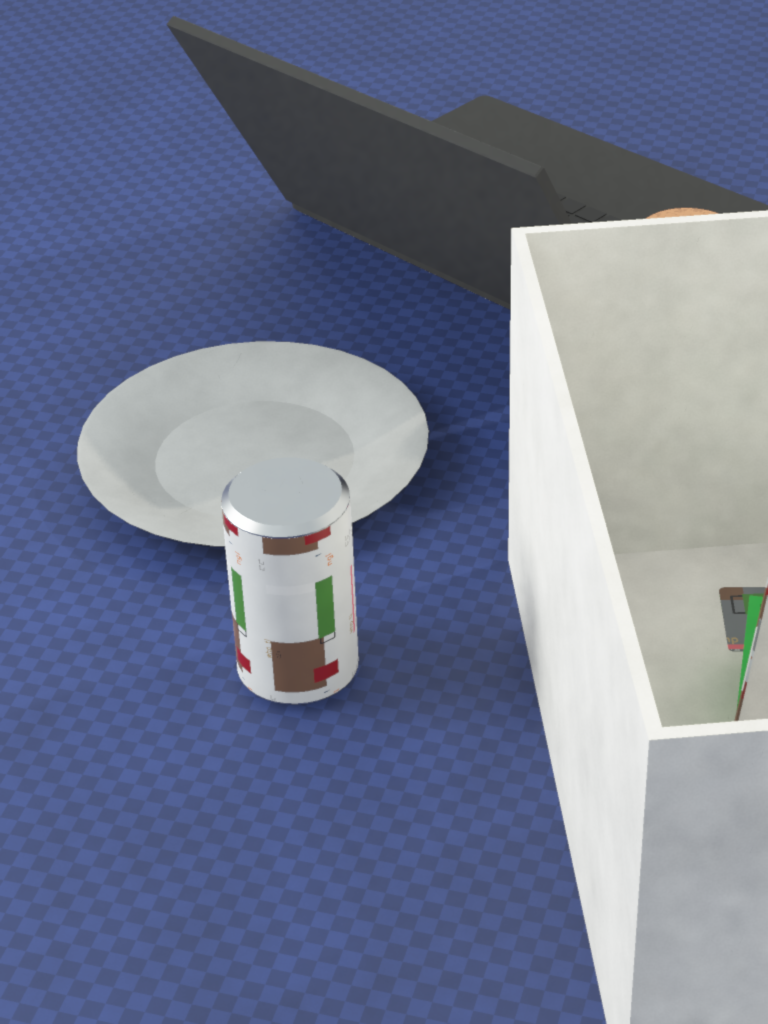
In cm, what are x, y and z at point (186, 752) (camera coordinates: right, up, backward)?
(-10.3, -12.6, -107.8)

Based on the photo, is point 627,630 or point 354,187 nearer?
point 627,630

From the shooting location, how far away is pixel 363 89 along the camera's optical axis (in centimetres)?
168.5

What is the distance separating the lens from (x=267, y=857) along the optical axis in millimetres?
1018

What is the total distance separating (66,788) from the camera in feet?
3.478

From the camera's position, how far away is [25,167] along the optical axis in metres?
1.596

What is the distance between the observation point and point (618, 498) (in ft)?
3.833

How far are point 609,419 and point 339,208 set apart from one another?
401 mm

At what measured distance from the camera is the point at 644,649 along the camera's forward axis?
1127mm

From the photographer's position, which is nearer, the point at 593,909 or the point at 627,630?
the point at 627,630

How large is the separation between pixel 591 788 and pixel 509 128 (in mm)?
794

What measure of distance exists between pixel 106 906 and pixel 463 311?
562mm

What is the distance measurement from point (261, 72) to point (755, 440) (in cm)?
41.7

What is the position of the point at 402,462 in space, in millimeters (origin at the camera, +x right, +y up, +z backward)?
(11, 30, -1248)

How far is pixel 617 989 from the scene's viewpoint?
2.921 ft

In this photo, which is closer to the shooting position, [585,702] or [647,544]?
[585,702]

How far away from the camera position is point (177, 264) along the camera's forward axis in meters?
1.473
